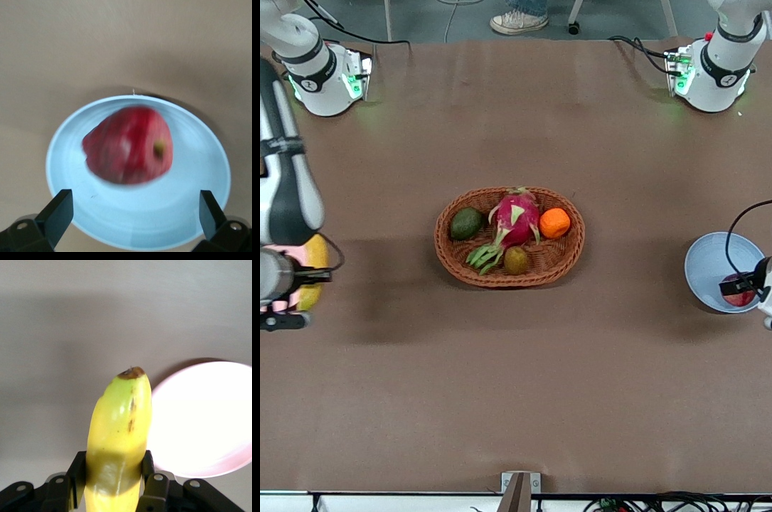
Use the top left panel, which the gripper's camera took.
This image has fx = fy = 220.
> I'm wondering how far the light blue plate at (136,224) is from the dark red apple at (128,147). No need to be exact. Reply in plain English.
About 161 mm, straight-line.
> the dark red apple at (128,147), width
No need to be exact. Reply in plain English.
Approximately 73 mm.
> Which is closer to the camera if you compare the light blue plate at (136,224) and the dark red apple at (128,147)? Reply in plain English.
The dark red apple, it seems.
